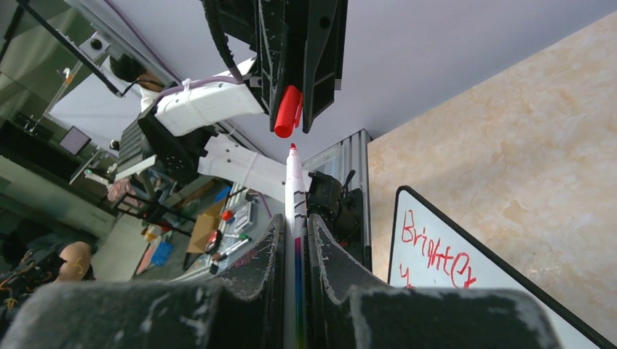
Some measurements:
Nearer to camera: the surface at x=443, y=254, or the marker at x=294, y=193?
That would be the marker at x=294, y=193.

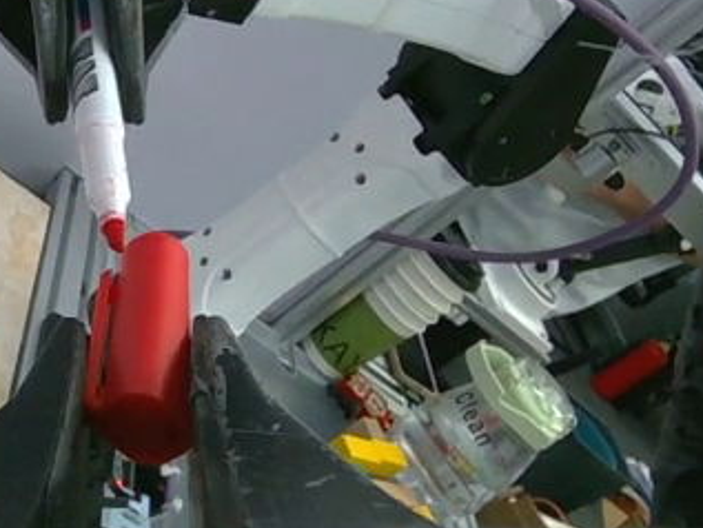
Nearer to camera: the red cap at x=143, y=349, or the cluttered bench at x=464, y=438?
That would be the red cap.

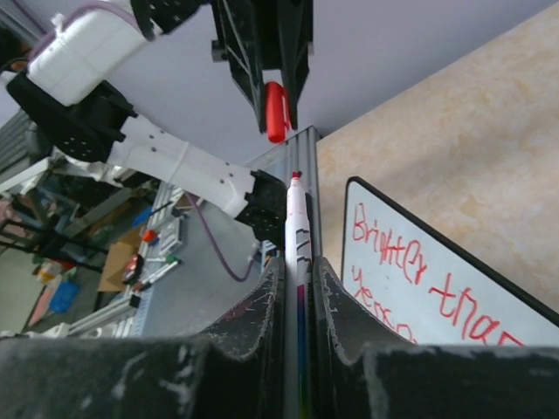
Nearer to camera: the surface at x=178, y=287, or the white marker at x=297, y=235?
That would be the white marker at x=297, y=235.

